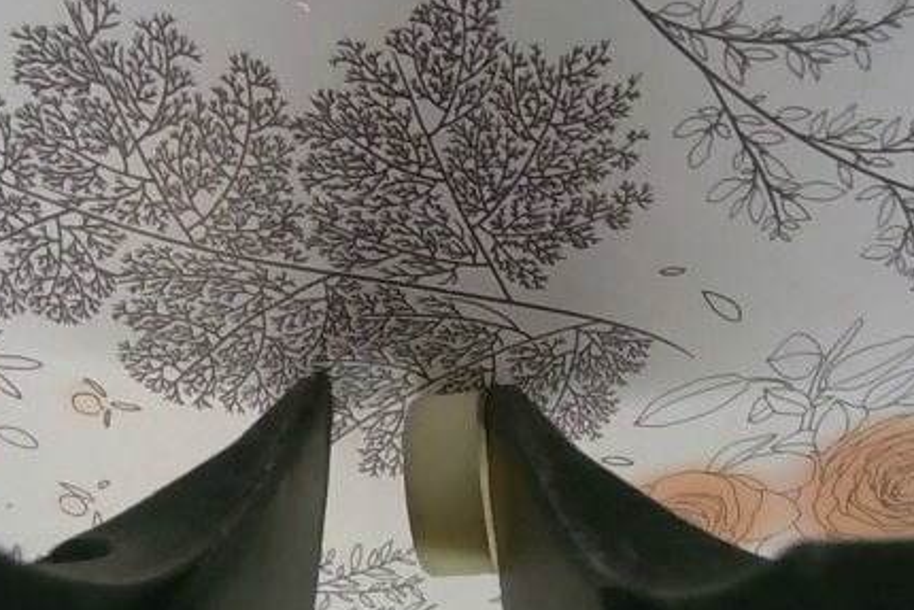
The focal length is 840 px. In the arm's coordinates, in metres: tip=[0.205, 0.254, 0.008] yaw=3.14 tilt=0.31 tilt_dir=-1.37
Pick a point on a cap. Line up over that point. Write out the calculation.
Cap: pixel (451, 489)
Spot straight below the gripper: (406, 397)
Offset right in the picture ≈ 0.009 m
Offset up in the picture ≈ -0.003 m
Picture right, in the arm's axes = (cos(yaw), sin(yaw)) = (cos(3.14), sin(3.14)) = (-1.000, 0.002)
Picture up, in the arm's axes = (-sin(yaw), cos(yaw)) = (-0.002, -1.000)
Move = offset right × picture right + offset up × picture up = 0.009 × (-1.000, 0.002) + (-0.003) × (-0.002, -1.000) = (-0.009, 0.003) m
New position = tip + move = (0.205, 0.254) + (-0.009, 0.003) = (0.196, 0.257) m
Distance to move = √((-0.009)² + 0.003²) = 0.009 m
Lined up before the move (within 0.02 m)? 0.009 < 0.02, so yes
